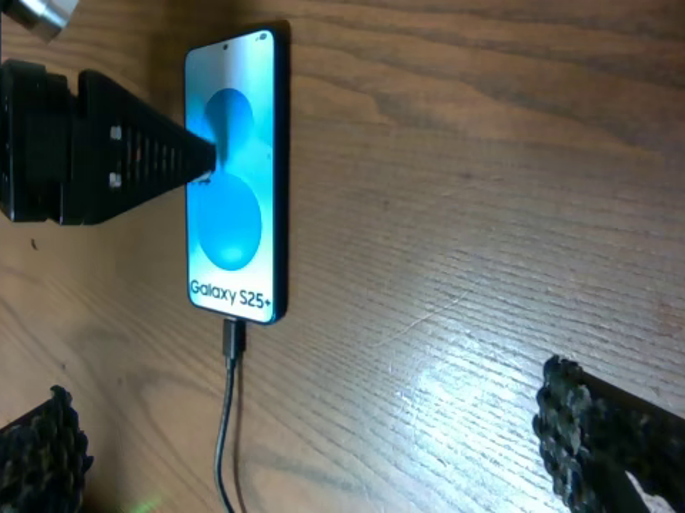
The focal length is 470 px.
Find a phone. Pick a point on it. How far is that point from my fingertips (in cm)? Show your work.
Where the fingertips would meet: pixel (293, 424), depth ≈ 9.5 cm
Phone: pixel (236, 69), depth ≈ 25.2 cm
Ahead = object depth − fingertip depth = 25.2 − 9.5 = 15.7 cm
Right of the fingertips ≈ -3.1 cm
Down from the fingertips ≈ -13.6 cm
Total distance = √(ahead² + right² + down²) = √(15.7² + (-3.1)² + (-13.6)²) = 21.0 cm
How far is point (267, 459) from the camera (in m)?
0.28
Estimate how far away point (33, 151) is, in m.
0.19
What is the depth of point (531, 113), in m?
0.17
